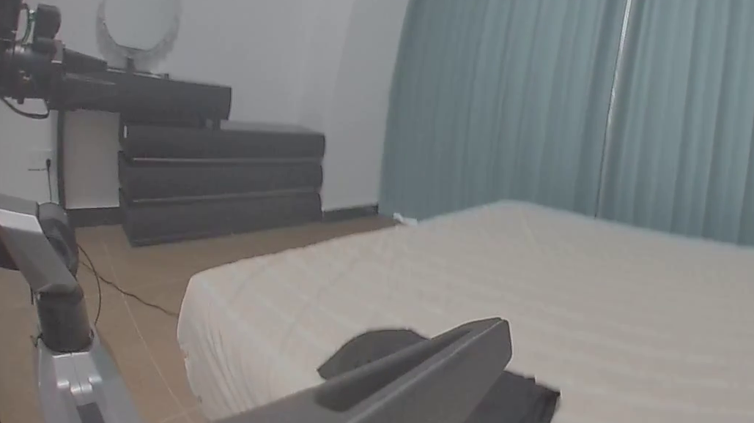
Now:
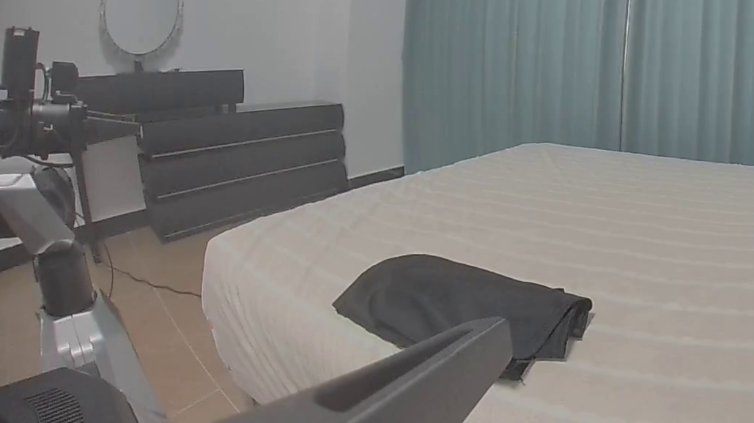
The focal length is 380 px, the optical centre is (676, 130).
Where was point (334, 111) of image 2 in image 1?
[316, 140]
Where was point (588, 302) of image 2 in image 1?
[556, 393]
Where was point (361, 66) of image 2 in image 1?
[348, 99]
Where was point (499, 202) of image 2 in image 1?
[474, 270]
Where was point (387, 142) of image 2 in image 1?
[365, 179]
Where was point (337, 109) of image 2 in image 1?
[319, 138]
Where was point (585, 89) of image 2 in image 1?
[566, 150]
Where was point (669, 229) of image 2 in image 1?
[637, 314]
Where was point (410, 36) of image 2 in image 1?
[400, 74]
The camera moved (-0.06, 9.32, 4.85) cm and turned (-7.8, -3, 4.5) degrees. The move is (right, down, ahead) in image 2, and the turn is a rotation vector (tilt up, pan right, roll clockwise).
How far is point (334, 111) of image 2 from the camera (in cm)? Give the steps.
Match in image 1: (316, 140)
Lens distortion: too large to triangulate
Estimated depth ~ 177.9 cm
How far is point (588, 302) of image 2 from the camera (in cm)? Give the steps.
Match in image 1: (556, 393)
Lens distortion: too large to triangulate
Estimated depth ~ 48.9 cm
